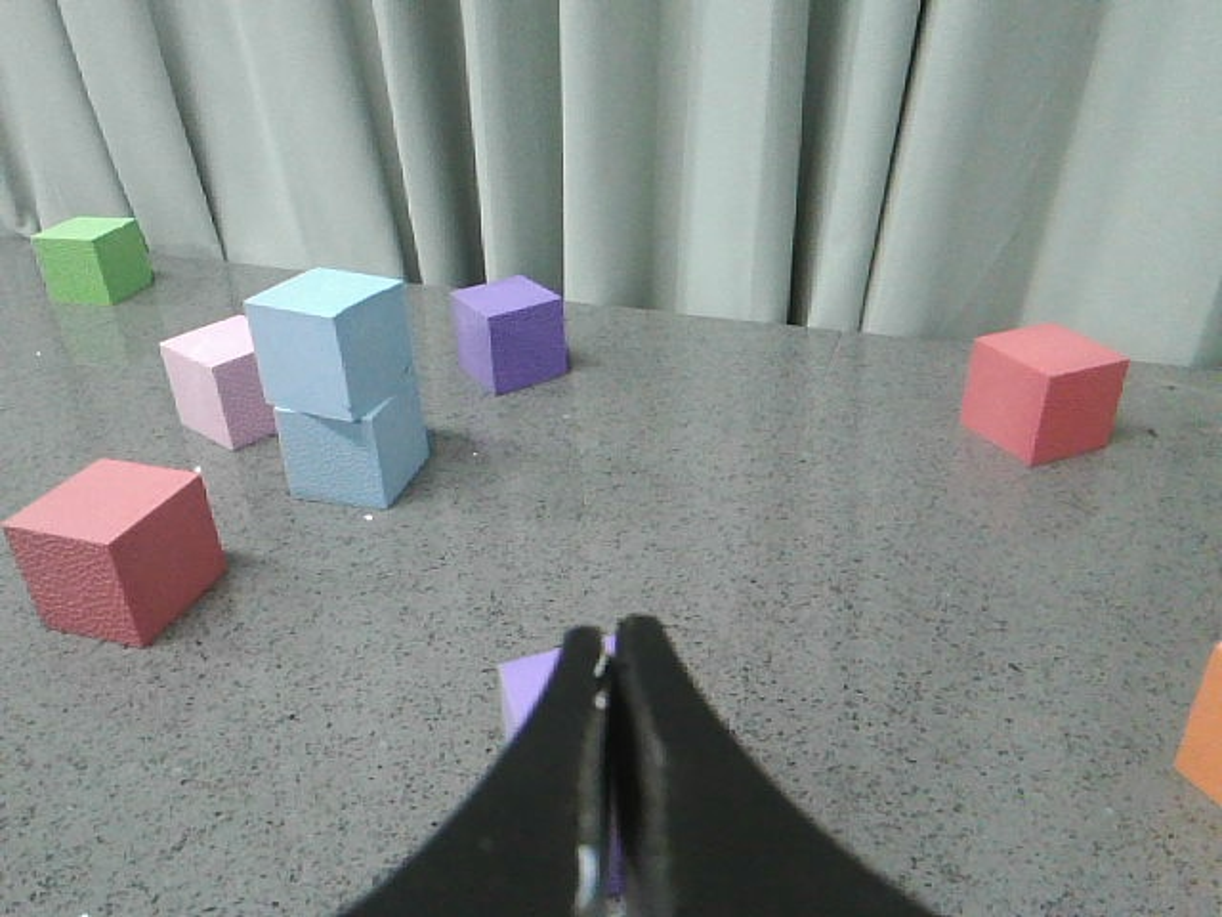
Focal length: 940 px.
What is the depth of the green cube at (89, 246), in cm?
84.4
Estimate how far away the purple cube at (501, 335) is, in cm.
69.4
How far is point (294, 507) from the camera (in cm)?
54.3
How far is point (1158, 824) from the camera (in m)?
0.346
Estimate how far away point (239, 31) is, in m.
0.813
